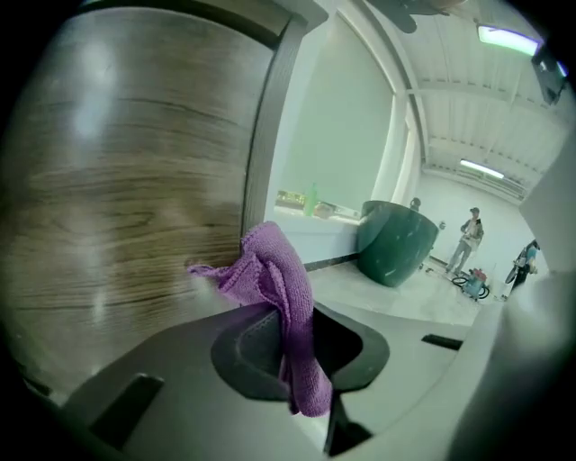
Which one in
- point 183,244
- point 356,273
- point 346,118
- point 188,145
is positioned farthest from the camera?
point 356,273

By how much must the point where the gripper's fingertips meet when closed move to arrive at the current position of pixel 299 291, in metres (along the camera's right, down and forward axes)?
(-0.004, -0.017, -0.031)

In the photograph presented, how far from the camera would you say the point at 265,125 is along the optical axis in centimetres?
9.3

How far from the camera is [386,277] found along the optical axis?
3.621 ft

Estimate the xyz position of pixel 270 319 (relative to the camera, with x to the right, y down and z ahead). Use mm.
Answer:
(-13, 52, 71)

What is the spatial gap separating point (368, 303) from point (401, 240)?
56.4 centimetres

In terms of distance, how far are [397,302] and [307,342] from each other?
1359 mm

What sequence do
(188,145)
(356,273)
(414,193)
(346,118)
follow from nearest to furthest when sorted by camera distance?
(188,145)
(346,118)
(356,273)
(414,193)

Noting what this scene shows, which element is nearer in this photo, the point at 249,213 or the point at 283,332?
the point at 283,332

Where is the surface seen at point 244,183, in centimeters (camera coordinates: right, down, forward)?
(-3.9, -3.9, 10.4)

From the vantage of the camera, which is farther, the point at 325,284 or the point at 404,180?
the point at 404,180

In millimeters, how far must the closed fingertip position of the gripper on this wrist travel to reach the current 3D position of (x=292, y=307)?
35

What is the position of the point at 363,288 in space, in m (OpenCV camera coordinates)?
(0.601, 0.493, 1.040)

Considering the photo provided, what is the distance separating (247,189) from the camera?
0.11 metres

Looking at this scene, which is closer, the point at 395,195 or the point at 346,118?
the point at 346,118

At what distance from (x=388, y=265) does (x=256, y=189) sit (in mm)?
1350

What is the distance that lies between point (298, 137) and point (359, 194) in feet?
3.60

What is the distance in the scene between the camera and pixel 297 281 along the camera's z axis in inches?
3.17

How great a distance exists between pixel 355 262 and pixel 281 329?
166.0 centimetres

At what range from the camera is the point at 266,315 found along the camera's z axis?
70 mm

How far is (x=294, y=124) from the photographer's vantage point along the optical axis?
0.57 metres

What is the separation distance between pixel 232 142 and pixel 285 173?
0.81m

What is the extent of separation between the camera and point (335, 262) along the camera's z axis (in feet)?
4.37

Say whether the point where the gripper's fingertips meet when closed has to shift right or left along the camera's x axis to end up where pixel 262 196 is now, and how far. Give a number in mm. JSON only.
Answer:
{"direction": "left", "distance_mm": 35}

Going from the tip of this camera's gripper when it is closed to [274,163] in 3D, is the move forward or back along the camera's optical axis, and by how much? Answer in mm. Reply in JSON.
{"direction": "forward", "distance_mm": 492}

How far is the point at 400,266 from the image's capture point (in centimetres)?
100.5

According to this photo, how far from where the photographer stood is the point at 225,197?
9.8 centimetres
